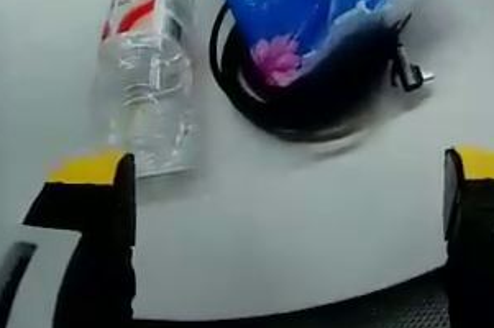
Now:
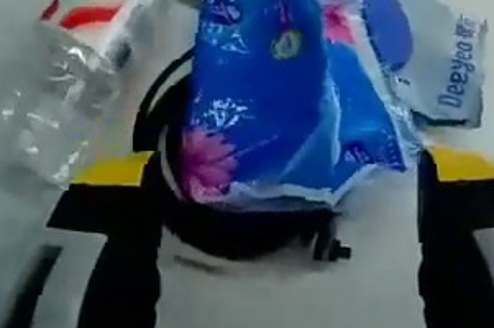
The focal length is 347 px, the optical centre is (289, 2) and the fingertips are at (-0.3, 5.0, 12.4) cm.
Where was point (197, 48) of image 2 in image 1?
out of view
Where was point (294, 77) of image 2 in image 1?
out of view
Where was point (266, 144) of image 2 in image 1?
[312, 16]
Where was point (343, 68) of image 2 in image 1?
out of view
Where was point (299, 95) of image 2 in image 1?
out of view
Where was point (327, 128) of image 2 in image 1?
out of view
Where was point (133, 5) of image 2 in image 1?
out of view
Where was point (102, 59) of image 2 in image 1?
[163, 37]
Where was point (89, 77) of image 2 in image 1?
[160, 55]
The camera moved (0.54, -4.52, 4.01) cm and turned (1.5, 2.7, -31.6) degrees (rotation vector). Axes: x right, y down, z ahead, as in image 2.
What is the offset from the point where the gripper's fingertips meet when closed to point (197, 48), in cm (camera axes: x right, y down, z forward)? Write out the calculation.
Same point in image 1: out of view, so can't triangulate
Estimated depth ≈ 17.8 cm
Right of the camera ≈ -4.9 cm
Down from the camera ≈ 2.4 cm
From the fingertips = (right, down, depth) - fingertips = (-4.9, 2.4, 17.8) - (-0.3, 5.0, 12.4) = (-4.6, -2.6, 5.4) cm
Would the fingertips close on that exact spot? no
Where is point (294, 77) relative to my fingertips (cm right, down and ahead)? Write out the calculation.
Same point in image 1: out of view, so can't triangulate
Estimated depth ≈ 15.9 cm
Right of the camera = (x - centre x) * depth / focal length = (294 - 289) * 15.9 / 347 = 0.2 cm
Down from the camera = (y - centre y) * depth / focal length = (77 - 2) * 15.9 / 347 = 3.4 cm
From the fingertips = (right, down, depth) - fingertips = (0.2, 3.4, 15.9) - (-0.3, 5.0, 12.4) = (0.5, -1.6, 3.5) cm
Would the fingertips close on that exact spot? no
